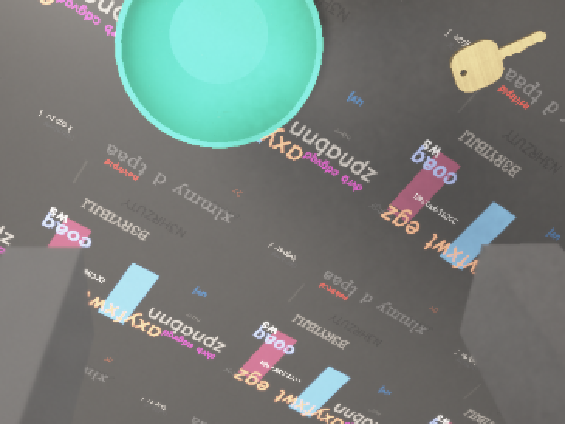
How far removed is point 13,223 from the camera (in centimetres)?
35.7

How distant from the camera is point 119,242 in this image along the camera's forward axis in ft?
1.22

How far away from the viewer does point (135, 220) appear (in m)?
0.36

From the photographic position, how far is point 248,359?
430mm

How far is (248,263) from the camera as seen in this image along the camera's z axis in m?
0.39

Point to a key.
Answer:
(485,61)

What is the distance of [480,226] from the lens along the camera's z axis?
391mm

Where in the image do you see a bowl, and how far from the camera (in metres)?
(219, 44), 0.311 metres

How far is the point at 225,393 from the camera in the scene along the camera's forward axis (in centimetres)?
44.5

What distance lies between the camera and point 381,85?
33.7cm
